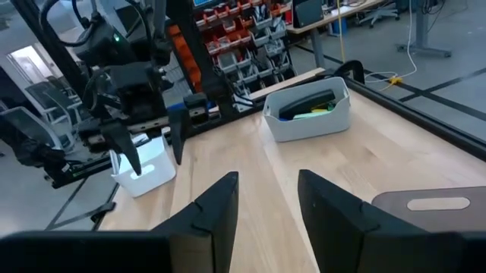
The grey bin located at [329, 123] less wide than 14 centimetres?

Nope.

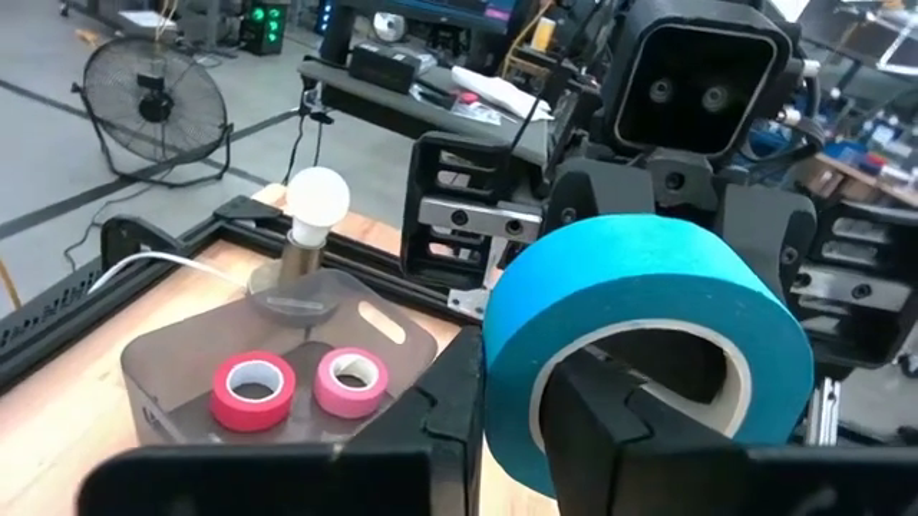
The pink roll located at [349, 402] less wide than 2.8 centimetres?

Nope.

